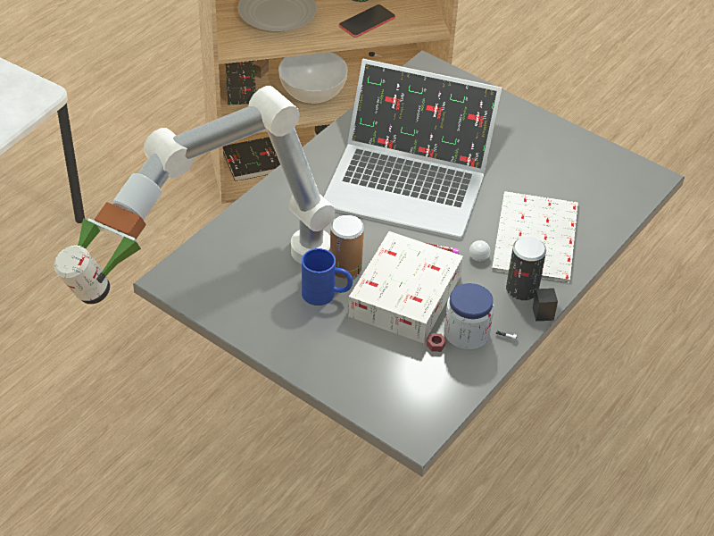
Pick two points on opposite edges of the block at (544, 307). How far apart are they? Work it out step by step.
Physical span ≈ 6.5 cm
Edges: (544, 288), (545, 320)
Span in the image = √((545 − 544)² + (320 − 288)²) = 32 px
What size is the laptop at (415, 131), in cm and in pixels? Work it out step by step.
Physical span ≈ 35.0 cm
Edges: (394, 224), (429, 72)
Span in the image = √((429 − 394)² + (224 − 72)²) = 156 px
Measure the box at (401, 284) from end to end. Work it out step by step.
Physical span ≈ 17.2 cm
Edges: (364, 271), (447, 301)
Span in the image = √((447 − 364)² + (301 − 271)²) = 88 px
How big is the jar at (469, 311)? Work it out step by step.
Physical span ≈ 12.3 cm
Edges: (464, 347), (473, 284)
Span in the image = √((473 − 464)² + (347 − 284)²) = 64 px
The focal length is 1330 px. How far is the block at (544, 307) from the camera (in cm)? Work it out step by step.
Depth = focal length × physical span / span in the image = 1330 × 6.5 / 32 = 270.2 cm
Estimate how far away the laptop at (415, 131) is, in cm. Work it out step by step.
Depth = focal length × physical span / span in the image = 1330 × 35.0 / 156 = 298.4 cm
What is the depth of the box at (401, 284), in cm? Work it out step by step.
Depth = focal length × physical span / span in the image = 1330 × 17.2 / 88 = 260.0 cm
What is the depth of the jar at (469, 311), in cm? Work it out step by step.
Depth = focal length × physical span / span in the image = 1330 × 12.3 / 64 = 255.6 cm
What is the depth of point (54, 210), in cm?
382.5
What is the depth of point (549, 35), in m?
4.489
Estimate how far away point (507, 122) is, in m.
3.038
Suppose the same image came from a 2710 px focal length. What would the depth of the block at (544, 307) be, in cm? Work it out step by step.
Depth = focal length × physical span / span in the image = 2710 × 6.5 / 32 = 550.5 cm
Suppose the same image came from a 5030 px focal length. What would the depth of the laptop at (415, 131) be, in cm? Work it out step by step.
Depth = focal length × physical span / span in the image = 5030 × 35.0 / 156 = 1128.5 cm
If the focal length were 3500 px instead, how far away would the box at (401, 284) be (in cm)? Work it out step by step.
Depth = focal length × physical span / span in the image = 3500 × 17.2 / 88 = 684.1 cm
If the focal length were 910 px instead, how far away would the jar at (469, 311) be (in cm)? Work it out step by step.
Depth = focal length × physical span / span in the image = 910 × 12.3 / 64 = 174.9 cm
